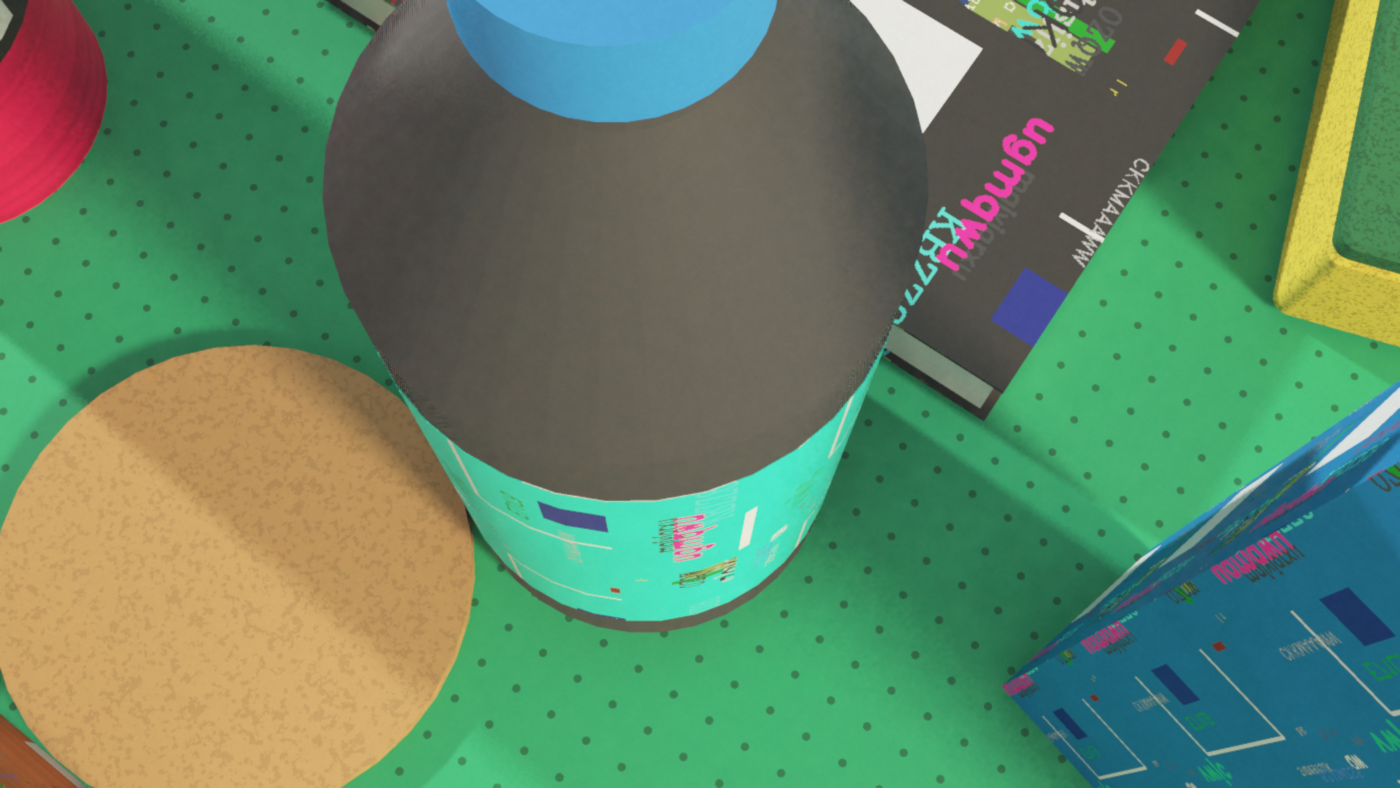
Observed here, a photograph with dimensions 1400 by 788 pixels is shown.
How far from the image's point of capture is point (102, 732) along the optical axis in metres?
0.28

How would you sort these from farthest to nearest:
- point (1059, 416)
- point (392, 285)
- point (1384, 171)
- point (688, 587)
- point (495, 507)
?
point (1059, 416), point (1384, 171), point (688, 587), point (495, 507), point (392, 285)

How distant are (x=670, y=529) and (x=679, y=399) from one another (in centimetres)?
4.3

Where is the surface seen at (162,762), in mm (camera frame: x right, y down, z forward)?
(-95, 65, 276)

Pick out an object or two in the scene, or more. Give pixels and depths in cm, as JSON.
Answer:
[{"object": "coaster", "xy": [233, 576], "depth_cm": 28.6}]

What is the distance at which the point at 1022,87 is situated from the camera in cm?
30.1

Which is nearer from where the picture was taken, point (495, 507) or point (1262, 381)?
point (495, 507)

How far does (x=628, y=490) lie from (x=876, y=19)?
0.16 meters

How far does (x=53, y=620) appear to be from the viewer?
28.3cm

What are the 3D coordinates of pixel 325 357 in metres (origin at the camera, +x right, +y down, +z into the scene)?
(-0.072, -0.007, 0.298)

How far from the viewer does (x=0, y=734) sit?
266 millimetres

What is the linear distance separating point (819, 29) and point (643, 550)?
8.3 cm

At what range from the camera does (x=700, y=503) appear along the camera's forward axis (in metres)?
0.19

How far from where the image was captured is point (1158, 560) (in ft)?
0.82

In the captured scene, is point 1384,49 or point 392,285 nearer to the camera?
point 392,285

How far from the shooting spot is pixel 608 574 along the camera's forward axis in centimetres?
23.2

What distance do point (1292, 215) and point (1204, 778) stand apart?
0.437ft

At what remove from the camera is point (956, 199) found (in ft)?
0.96
